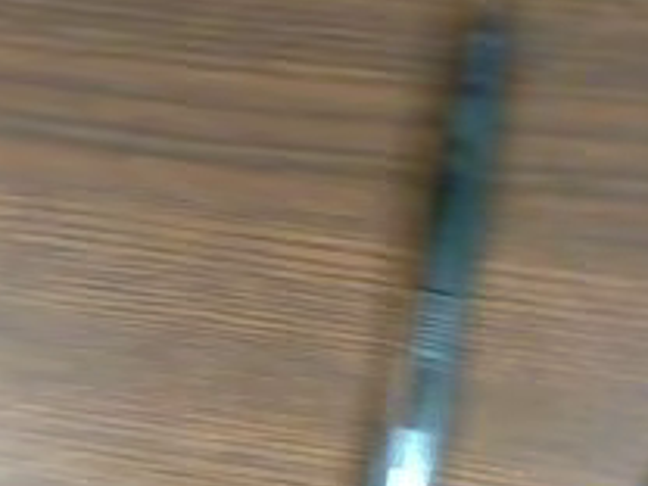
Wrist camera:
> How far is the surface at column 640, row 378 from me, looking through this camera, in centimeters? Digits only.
22.3
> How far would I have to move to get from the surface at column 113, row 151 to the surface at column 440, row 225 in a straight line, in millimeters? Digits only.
71
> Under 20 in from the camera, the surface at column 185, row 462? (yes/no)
Yes.
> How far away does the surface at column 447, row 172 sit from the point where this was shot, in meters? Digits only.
0.213
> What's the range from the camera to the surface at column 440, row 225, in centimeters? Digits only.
21.4
